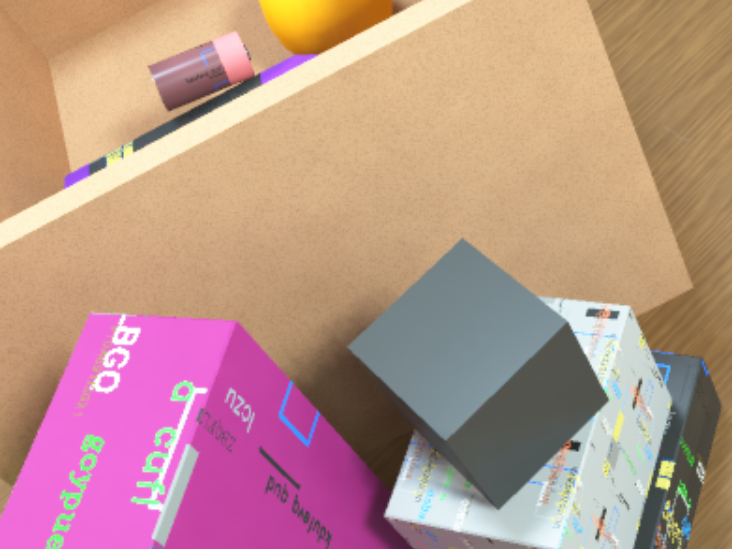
[request] Distance of pixel (268, 463) from the lens?
[reply] About 44 cm.
[request] Find the depth of pixel (322, 21).
[reply] Approximately 73 cm.
[request] Range to pixel (165, 293)?
[reply] It's 52 cm away.
